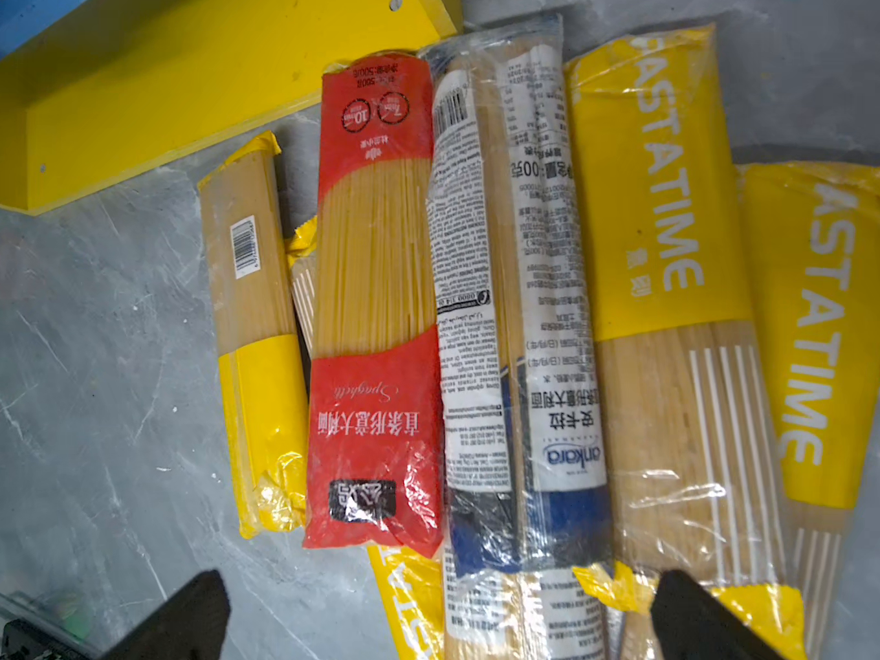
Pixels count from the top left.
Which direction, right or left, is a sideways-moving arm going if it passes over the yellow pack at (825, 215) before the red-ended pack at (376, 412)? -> left
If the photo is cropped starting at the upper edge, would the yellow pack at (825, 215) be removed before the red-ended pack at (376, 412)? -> yes
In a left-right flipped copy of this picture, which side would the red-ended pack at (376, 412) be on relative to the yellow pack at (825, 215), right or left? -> right
